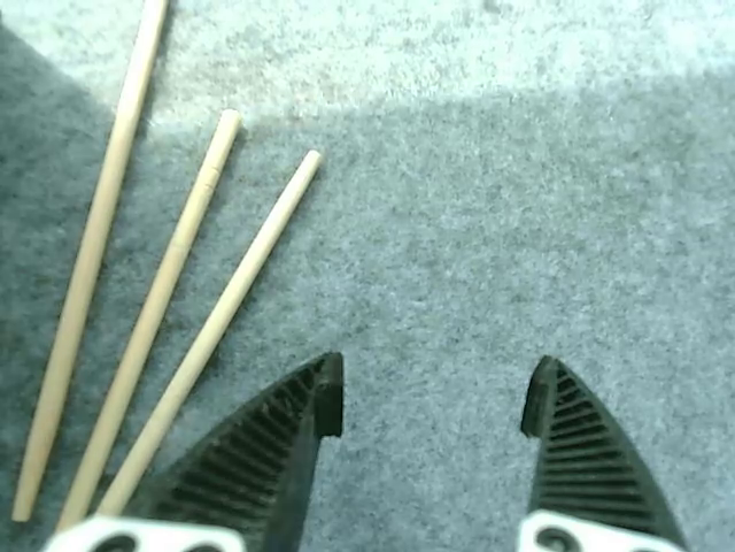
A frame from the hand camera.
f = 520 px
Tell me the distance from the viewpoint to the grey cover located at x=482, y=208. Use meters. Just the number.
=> 0.172
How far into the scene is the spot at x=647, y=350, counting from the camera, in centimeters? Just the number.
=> 17.0
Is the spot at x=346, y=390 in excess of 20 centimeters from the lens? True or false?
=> false
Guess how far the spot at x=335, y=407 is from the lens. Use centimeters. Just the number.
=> 11.4
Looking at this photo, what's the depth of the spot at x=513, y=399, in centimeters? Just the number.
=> 15.8
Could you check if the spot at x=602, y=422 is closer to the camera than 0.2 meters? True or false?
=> true
